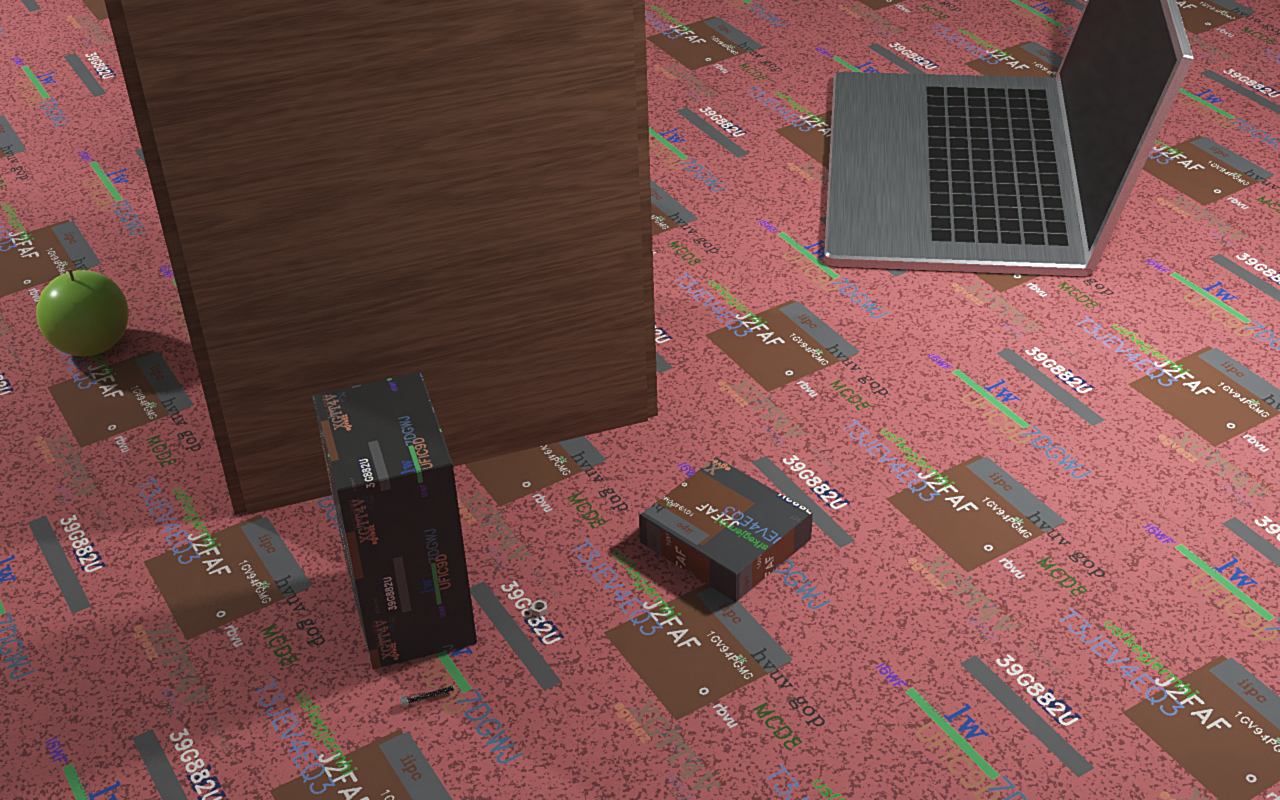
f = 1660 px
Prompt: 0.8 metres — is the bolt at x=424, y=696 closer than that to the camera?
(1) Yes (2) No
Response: 2

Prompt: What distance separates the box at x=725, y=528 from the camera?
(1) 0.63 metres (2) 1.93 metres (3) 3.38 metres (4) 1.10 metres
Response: 4

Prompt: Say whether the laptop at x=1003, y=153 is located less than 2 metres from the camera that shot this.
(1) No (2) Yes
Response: 2

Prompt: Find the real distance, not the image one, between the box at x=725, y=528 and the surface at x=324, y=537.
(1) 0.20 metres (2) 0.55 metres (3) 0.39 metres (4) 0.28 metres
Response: 4

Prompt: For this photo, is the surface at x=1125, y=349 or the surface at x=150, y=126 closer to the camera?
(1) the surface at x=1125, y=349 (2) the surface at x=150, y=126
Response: 2

